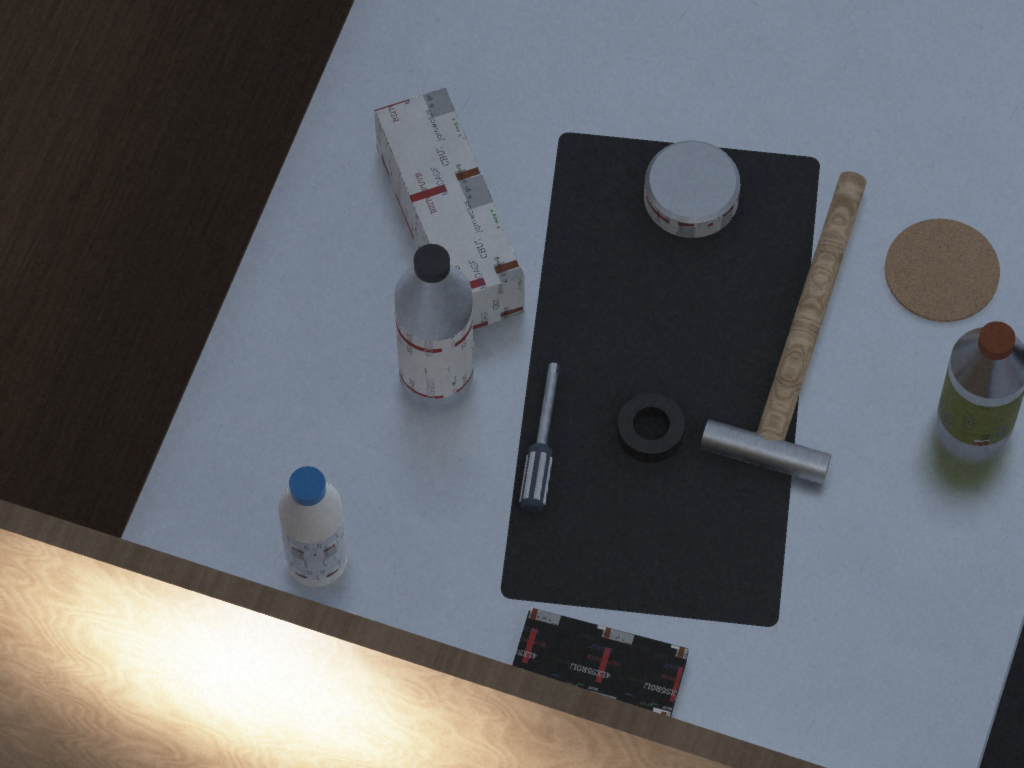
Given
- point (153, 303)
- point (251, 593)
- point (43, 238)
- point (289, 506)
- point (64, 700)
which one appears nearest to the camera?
point (251, 593)

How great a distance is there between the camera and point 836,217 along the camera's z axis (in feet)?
10.351

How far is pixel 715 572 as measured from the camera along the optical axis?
3.030 m

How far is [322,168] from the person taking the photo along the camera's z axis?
3.206 metres

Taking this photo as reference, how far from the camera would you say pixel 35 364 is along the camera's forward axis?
320.8 cm

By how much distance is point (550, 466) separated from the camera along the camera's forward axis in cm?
305.9

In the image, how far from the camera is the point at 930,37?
326.8cm

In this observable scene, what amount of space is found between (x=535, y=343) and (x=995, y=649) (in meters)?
0.484

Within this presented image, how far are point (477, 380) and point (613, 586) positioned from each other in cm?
22.8

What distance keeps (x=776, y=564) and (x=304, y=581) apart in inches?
15.84

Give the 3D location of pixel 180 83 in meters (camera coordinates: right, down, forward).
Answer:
(-0.317, -0.287, 3.397)

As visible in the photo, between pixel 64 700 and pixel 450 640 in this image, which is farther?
pixel 450 640

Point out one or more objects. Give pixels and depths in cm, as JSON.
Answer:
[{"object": "can", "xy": [691, 189], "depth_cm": 315.6}, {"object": "bottle", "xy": [982, 388], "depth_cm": 298.1}]

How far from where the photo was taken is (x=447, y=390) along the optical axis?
10.096 feet

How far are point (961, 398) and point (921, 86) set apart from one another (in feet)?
1.217

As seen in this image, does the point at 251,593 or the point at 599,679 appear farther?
the point at 599,679

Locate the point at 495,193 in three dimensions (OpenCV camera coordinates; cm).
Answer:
(-1.5, -17.1, 319.5)

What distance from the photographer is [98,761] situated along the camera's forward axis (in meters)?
2.786
